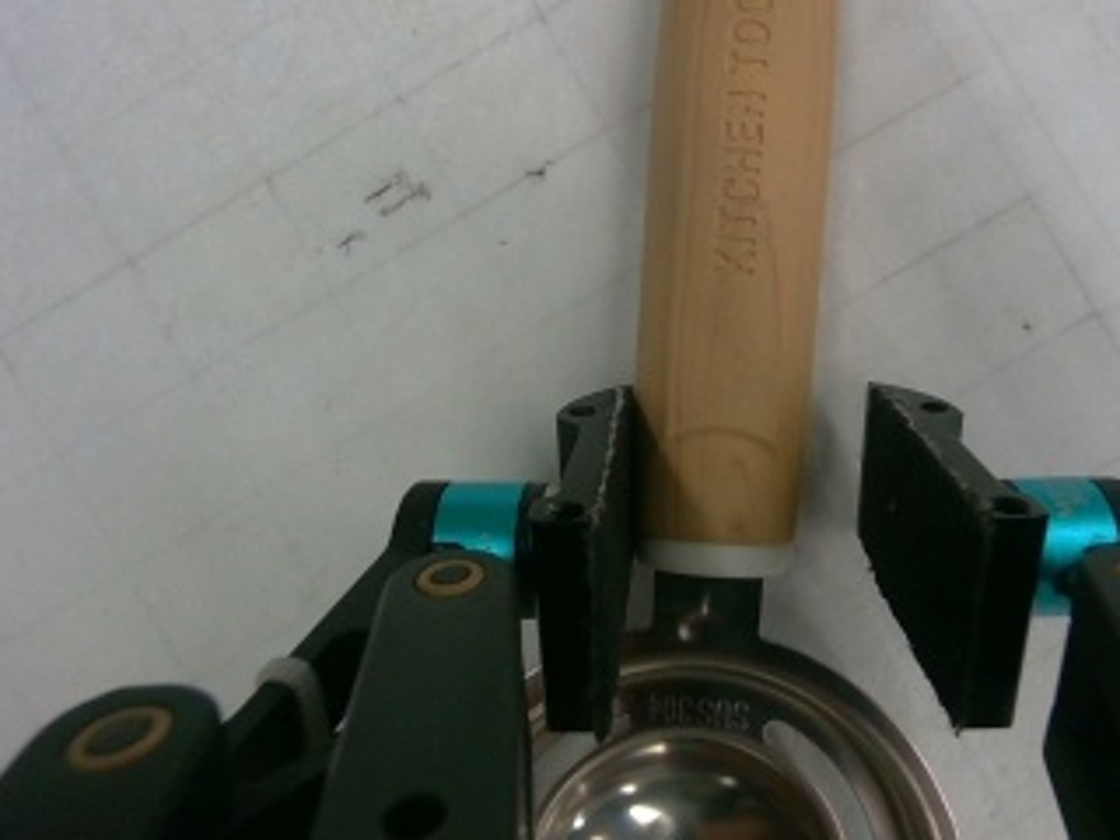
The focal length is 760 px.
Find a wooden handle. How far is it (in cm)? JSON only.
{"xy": [740, 117], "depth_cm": 8.4}
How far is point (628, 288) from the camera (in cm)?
11.0
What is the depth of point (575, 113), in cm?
10.9
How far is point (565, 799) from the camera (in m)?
0.088
